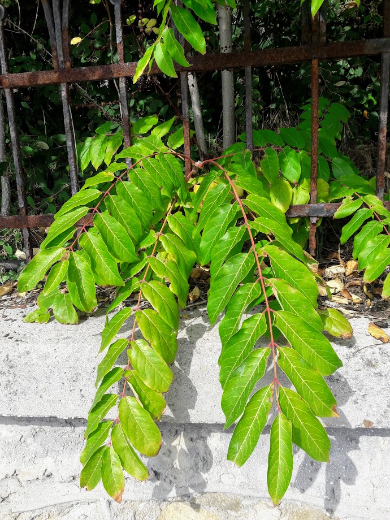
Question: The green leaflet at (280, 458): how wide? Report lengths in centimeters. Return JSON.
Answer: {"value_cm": 3.0}

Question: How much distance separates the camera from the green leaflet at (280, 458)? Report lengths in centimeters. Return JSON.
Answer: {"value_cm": 81.5}

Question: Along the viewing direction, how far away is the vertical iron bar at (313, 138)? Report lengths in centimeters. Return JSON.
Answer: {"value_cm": 114.5}

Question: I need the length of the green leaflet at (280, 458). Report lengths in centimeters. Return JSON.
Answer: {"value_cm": 10.8}

